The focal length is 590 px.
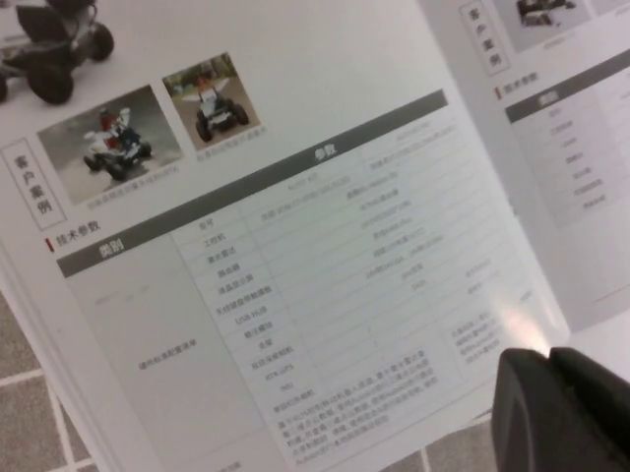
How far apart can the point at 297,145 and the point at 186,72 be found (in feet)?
0.175

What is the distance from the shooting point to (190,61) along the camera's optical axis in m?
0.242

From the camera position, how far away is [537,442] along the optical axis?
8.1 cm

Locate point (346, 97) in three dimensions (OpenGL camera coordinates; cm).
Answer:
(1.5, 6.2, -25.3)

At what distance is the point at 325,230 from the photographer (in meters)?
0.250

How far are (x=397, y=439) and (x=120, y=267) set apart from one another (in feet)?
0.446

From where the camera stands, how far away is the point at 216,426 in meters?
0.241

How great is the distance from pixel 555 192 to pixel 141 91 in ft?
0.617

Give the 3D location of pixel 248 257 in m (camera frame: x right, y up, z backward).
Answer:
(-0.026, -0.006, -0.243)

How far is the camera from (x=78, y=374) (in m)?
0.236

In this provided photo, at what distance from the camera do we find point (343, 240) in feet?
0.828

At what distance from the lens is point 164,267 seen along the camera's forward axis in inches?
9.36

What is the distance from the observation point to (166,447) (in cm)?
23.8

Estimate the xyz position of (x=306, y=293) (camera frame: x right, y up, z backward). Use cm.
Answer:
(-0.2, -2.1, -25.3)

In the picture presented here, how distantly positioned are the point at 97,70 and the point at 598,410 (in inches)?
8.49

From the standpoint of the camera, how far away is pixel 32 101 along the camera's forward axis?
0.231 metres

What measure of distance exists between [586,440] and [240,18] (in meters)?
0.216
